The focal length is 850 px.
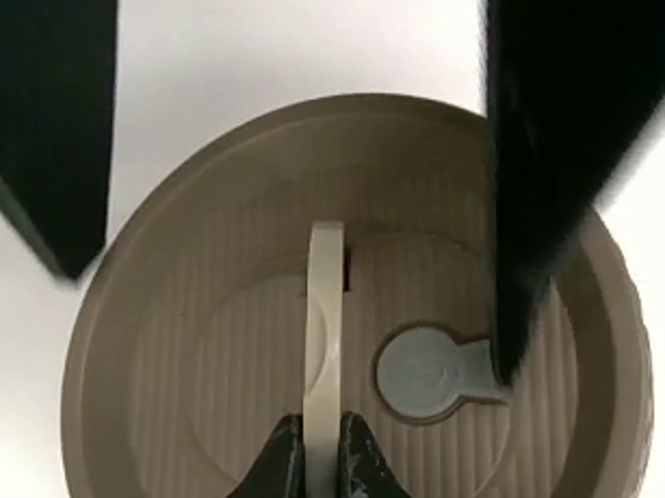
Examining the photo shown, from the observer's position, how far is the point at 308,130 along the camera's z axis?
0.578ft

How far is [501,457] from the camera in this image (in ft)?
0.496

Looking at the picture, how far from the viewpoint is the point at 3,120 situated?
0.490 ft

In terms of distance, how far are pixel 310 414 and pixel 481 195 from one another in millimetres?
63

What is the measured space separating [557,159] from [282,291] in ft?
0.271

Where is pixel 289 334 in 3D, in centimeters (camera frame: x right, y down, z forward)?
(-0.8, 1.7, 16.5)

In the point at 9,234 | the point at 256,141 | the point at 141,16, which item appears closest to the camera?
the point at 256,141

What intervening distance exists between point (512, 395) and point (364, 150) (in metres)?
0.058

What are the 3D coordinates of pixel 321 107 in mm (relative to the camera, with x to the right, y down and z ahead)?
(-2, -29, 176)

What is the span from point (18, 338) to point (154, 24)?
12.7cm

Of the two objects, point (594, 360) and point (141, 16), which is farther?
point (141, 16)

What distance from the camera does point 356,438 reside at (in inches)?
5.08

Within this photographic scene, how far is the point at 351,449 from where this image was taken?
124 mm

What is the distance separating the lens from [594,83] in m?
0.090

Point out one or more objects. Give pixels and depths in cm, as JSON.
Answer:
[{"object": "lid", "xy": [189, 395], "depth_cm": 17.1}]

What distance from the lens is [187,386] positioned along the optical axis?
172 mm

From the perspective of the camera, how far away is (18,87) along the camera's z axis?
5.95 inches

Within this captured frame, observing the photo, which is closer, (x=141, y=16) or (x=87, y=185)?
(x=87, y=185)
